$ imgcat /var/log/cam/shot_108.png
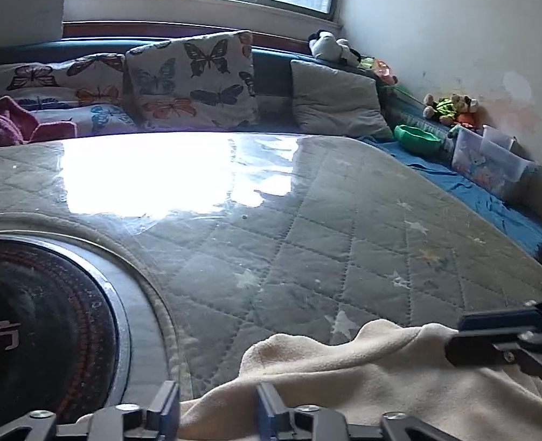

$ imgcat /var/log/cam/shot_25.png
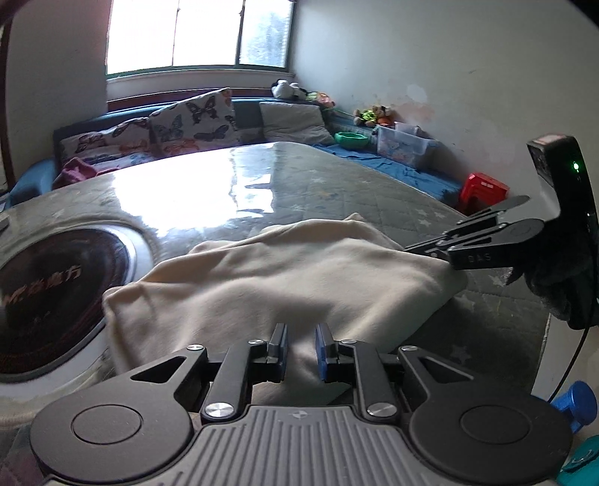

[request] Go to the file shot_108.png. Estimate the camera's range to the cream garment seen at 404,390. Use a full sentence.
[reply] The depth at the cream garment seen at 404,390 is 17.7cm.
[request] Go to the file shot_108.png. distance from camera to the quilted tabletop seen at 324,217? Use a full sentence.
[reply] The quilted tabletop seen at 324,217 lies at roughly 39.1cm from the camera.
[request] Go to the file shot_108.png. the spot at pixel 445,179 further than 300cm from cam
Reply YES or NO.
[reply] NO
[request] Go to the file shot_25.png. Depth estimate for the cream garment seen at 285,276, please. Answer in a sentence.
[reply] The camera's distance to the cream garment seen at 285,276 comes out to 19.7cm.
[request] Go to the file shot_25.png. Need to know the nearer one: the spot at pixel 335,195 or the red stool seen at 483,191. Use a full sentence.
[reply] Looking at the spot at pixel 335,195 and the red stool seen at 483,191, the camera sits closer to the spot at pixel 335,195.
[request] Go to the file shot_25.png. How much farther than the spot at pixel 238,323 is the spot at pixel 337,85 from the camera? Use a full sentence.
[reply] Seen from the camera, the spot at pixel 337,85 lies further off than the spot at pixel 238,323 by about 219.4cm.
